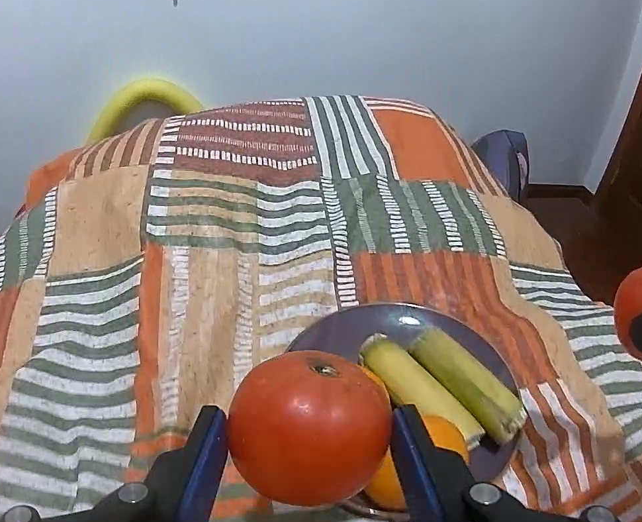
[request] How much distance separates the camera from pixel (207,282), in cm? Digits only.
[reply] 36.5
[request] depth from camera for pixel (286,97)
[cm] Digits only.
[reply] 122.0
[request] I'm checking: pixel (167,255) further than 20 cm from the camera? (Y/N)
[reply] Y
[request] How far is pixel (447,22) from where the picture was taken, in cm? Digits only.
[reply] 117.7
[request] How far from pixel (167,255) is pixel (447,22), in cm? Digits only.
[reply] 128.7
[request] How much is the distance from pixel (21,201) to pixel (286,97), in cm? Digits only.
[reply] 95.1
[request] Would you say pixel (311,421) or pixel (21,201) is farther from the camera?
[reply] pixel (21,201)
